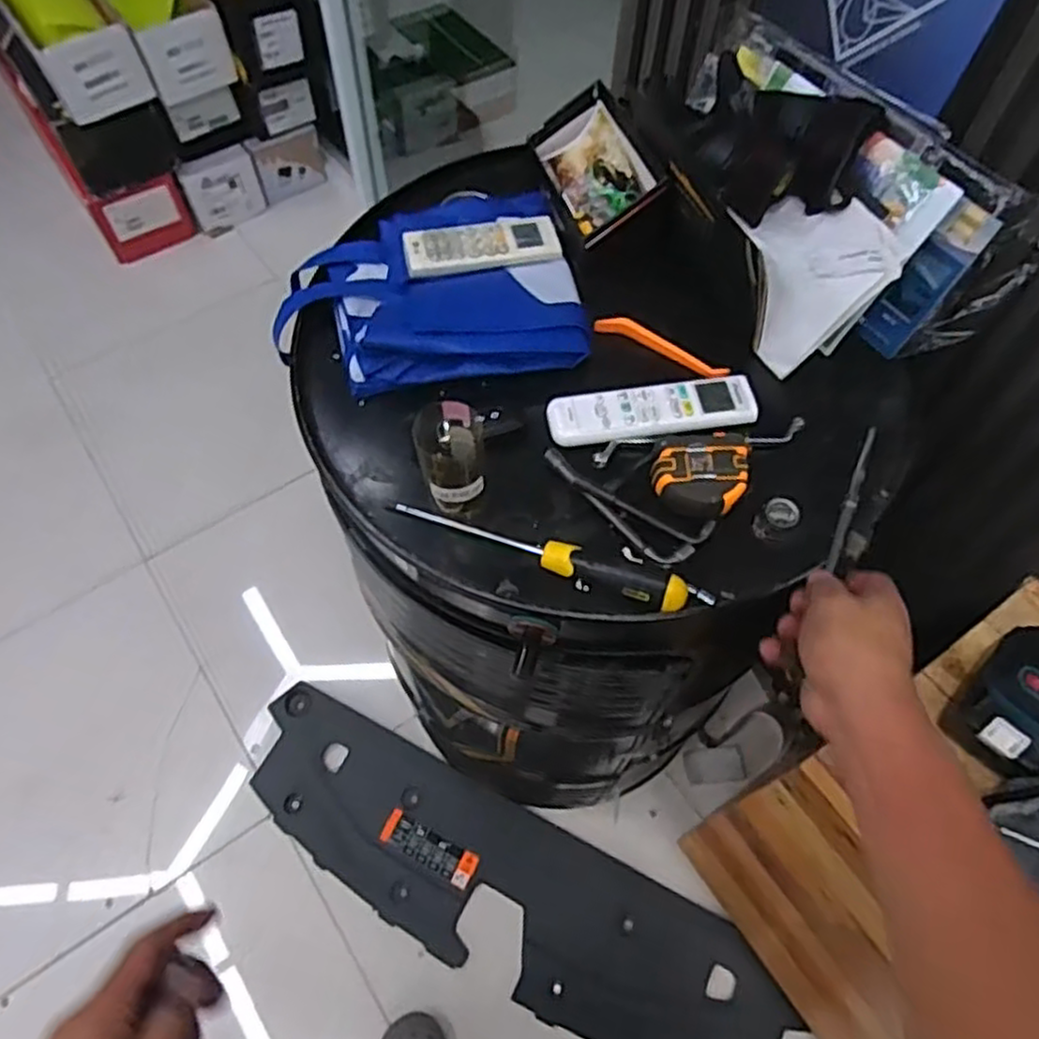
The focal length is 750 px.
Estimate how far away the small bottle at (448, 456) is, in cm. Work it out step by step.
Opposite edges: (435, 402), (461, 511)
Actual size: about 8.8 cm
Apparent size = sqrt((461 - 435)^2 + (511 - 402)^2) = 112 px
Distance from the camera = focal length * actual size / apparent size = 750 * 8.8 / 112 = 58.9 cm
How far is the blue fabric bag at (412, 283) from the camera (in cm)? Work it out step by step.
Opposite edges: (271, 333), (577, 287)
Actual size: about 29.5 cm
Apparent size = sqrt((577 - 271)^2 + (333 - 287)^2) = 309 px
Distance from the camera = focal length * actual size / apparent size = 750 * 29.5 / 309 = 71.6 cm
